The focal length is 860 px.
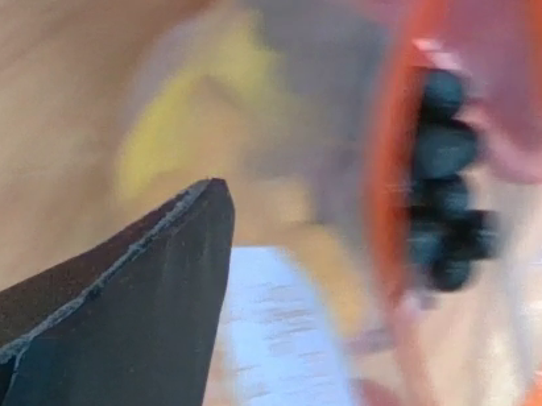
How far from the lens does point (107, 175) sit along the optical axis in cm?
39.2

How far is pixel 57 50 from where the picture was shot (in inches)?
15.31

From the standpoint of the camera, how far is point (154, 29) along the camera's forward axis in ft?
1.292

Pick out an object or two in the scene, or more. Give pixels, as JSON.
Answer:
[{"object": "white label", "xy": [280, 382]}]

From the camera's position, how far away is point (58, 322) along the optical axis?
9.3cm

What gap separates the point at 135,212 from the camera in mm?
390

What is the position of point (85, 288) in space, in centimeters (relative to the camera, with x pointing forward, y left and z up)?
(10.2, 2.0, -0.9)

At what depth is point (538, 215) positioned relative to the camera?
1.373ft

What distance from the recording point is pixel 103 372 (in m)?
0.098

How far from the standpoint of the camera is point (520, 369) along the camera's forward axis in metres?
0.419
